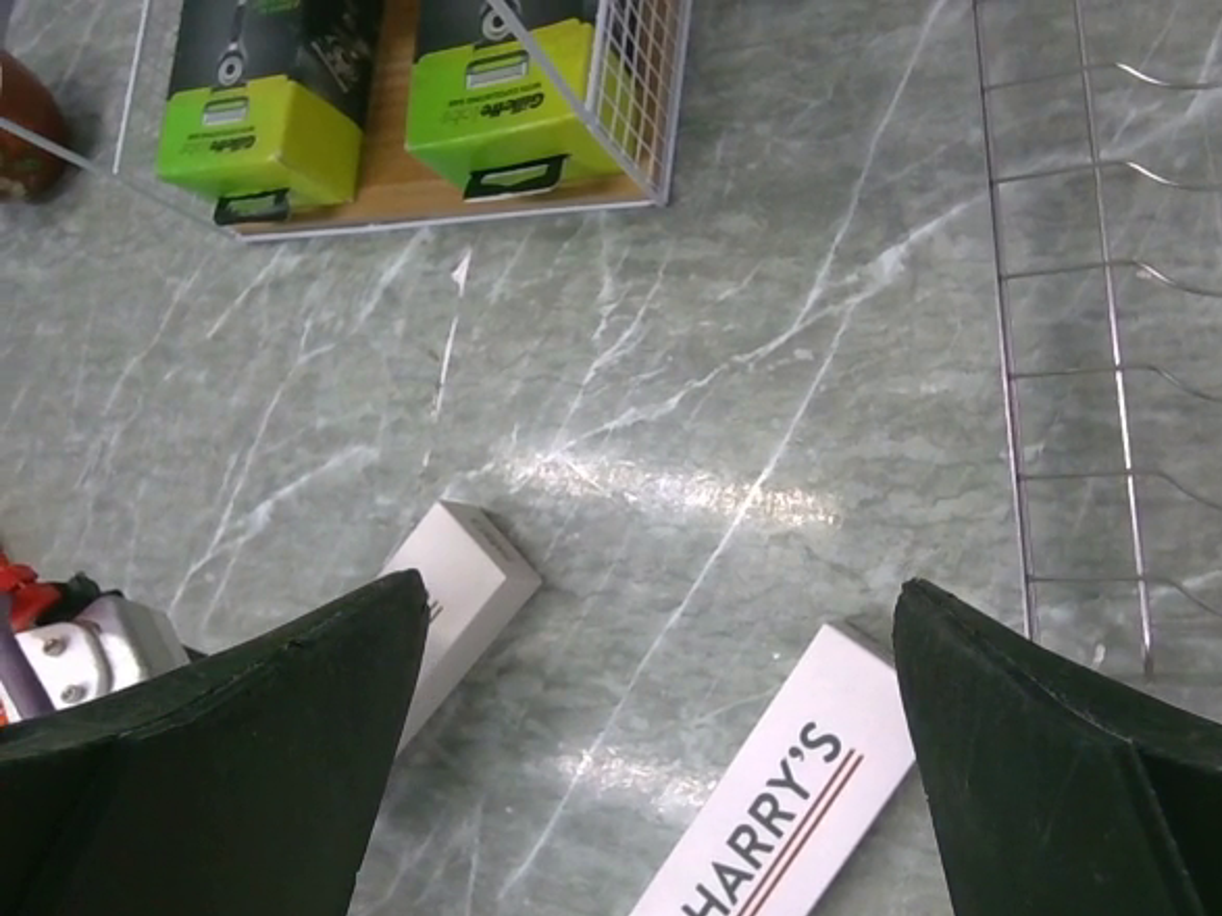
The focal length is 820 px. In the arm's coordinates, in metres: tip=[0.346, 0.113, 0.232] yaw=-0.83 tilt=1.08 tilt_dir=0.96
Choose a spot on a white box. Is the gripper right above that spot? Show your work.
White box: pixel (825, 758)
Going straight down, the gripper lands at: (873, 616)
Offset right in the image ~ -0.014 m
Offset up in the image ~ -0.056 m
Image right, in the arm's axes = (cos(yaw), sin(yaw)) = (cos(-0.83), sin(-0.83)) = (0.675, -0.738)
Image up, in the arm's axes = (-sin(yaw), cos(yaw)) = (0.738, 0.675)
Move = offset right * image right + offset up * image up = -0.014 * (0.675, -0.738) + (-0.056) * (0.738, 0.675) = (-0.051, -0.027) m
Goal = tip + move = (0.346, 0.113) + (-0.051, -0.027) = (0.295, 0.086) m
Length of the move = sqrt((-0.051)**2 + (-0.027)**2) = 0.058 m
Lined up (within 0.02 m)? 0.058 >= 0.02, so no
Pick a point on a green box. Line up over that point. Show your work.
Green box: pixel (271, 73)
Going straight down, the gripper lands at: (873, 616)
Offset right in the image ~ -0.292 m
Offset up in the image ~ 0.287 m
Image right, in the arm's axes = (cos(yaw), sin(yaw)) = (cos(-0.83), sin(-0.83)) = (0.675, -0.738)
Image up, in the arm's axes = (-sin(yaw), cos(yaw)) = (0.738, 0.675)
Move = offset right * image right + offset up * image up = -0.292 * (0.675, -0.738) + 0.287 * (0.738, 0.675) = (0.015, 0.409) m
Goal = tip + move = (0.346, 0.113) + (0.015, 0.409) = (0.361, 0.522) m
Length of the move = sqrt(0.015**2 + 0.409**2) = 0.409 m
Lined up already (within 0.02 m)? 0.409 >= 0.02, so no
